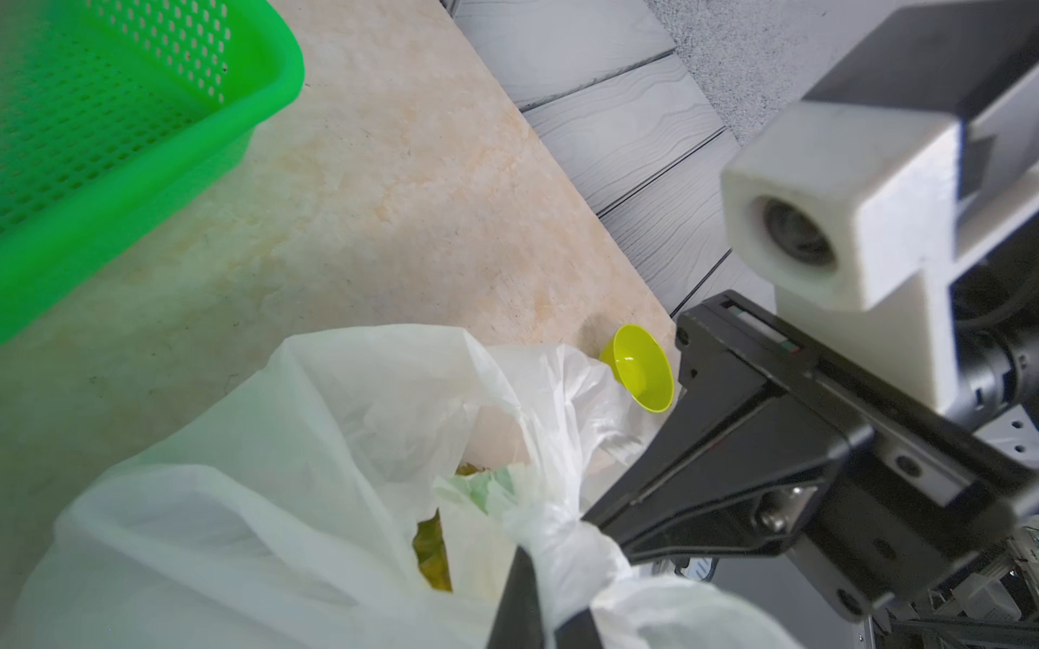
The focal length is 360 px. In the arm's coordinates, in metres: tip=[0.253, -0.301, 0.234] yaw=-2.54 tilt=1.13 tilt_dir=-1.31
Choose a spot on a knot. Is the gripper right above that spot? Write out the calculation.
Knot: pixel (557, 540)
Going straight down, the gripper lands at: (532, 549)
Offset right in the picture: about -0.002 m
Offset up in the picture: about 0.000 m
Picture right, in the arm's axes = (cos(yaw), sin(yaw)) = (cos(-2.54), sin(-2.54)) = (-0.824, -0.566)
Picture up, in the arm's axes = (-sin(yaw), cos(yaw)) = (0.566, -0.824)
Move = offset right * picture right + offset up * picture up = -0.002 * (-0.824, -0.566) + 0.000 * (0.566, -0.824) = (0.002, 0.001) m
Target = tip + move = (0.253, -0.301) + (0.002, 0.001) = (0.255, -0.300) m
Length of the move = sqrt(0.002^2 + 0.001^2) = 0.002 m
Lined up (within 0.02 m)? 0.002 < 0.02, so yes
